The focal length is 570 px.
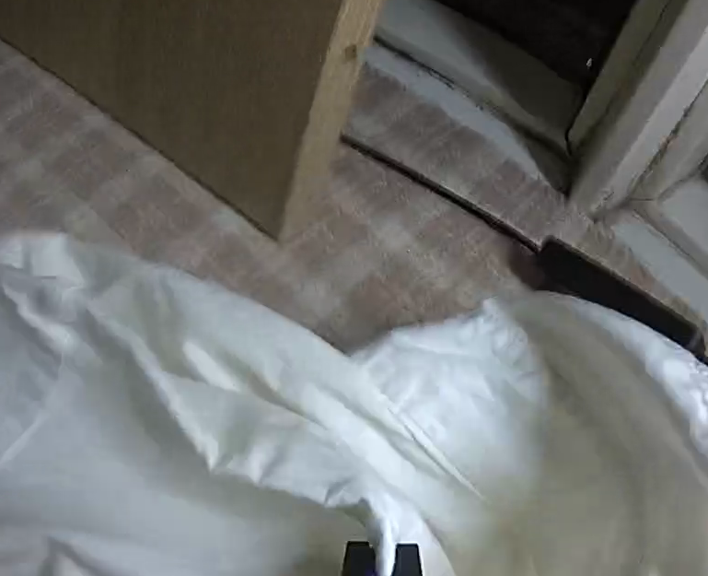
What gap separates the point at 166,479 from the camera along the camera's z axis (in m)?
0.132

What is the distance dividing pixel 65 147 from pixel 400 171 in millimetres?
130

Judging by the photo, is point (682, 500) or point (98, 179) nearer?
point (682, 500)

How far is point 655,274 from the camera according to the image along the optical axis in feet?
0.623

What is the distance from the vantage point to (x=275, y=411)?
13.8cm

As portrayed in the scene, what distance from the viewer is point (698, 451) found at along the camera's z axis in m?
0.133

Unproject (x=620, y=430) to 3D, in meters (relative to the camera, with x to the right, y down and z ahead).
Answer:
(0.076, 0.038, 0.145)

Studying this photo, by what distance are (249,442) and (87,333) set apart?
58 millimetres

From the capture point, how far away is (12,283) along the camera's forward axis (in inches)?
5.97

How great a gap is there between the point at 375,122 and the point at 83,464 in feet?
0.523

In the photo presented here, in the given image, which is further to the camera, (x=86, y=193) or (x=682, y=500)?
(x=86, y=193)

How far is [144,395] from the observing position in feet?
0.458

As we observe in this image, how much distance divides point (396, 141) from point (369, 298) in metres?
0.075

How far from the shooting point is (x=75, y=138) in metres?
0.203

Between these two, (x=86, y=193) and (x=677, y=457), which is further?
(x=86, y=193)

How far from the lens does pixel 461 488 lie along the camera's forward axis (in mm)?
139

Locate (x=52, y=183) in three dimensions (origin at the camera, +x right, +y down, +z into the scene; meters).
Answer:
(-0.109, -0.043, 0.185)

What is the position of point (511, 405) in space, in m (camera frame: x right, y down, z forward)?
(0.044, 0.032, 0.152)

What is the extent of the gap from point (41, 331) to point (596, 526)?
16.7cm

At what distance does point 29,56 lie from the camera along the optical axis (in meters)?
0.241
